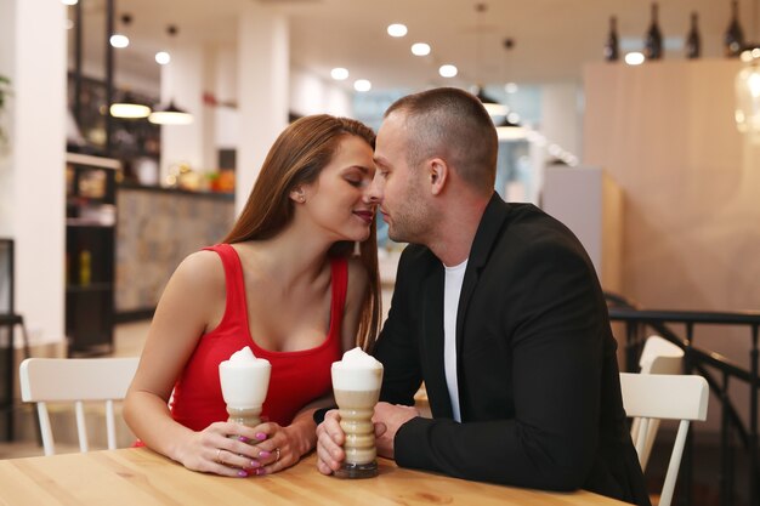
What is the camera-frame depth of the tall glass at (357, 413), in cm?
140.2
